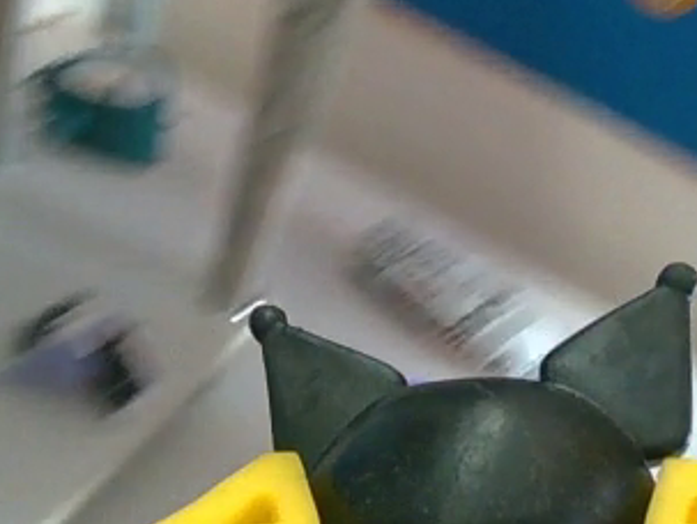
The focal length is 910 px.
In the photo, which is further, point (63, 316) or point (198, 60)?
point (198, 60)

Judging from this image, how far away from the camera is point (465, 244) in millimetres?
782

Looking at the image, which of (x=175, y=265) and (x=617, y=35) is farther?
(x=617, y=35)

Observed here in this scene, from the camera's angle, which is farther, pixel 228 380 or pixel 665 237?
pixel 665 237

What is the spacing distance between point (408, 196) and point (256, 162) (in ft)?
1.377

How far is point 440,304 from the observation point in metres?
0.626

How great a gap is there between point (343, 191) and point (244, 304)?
0.933ft

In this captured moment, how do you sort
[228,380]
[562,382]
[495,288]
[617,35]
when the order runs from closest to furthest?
1. [562,382]
2. [228,380]
3. [495,288]
4. [617,35]

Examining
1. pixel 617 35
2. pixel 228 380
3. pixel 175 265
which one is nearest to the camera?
pixel 175 265

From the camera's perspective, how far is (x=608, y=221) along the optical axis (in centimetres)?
77.8

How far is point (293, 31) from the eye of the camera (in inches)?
16.48

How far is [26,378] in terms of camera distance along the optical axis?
41.3cm

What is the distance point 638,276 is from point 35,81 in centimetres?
51.3

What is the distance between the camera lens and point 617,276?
2.602ft

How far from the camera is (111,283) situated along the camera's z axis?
485mm

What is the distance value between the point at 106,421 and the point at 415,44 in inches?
19.42

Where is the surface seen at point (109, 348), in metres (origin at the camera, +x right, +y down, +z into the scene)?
(-0.100, 0.035, 0.404)

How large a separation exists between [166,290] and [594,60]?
16.68 inches

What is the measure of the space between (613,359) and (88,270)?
1.350ft

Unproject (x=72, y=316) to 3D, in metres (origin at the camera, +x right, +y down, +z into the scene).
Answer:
(-0.116, 0.022, 0.409)

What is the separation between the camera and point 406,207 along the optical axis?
0.782 meters

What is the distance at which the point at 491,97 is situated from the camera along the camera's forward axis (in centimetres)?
78.4

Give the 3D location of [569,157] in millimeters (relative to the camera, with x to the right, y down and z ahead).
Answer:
(193, -91, 772)
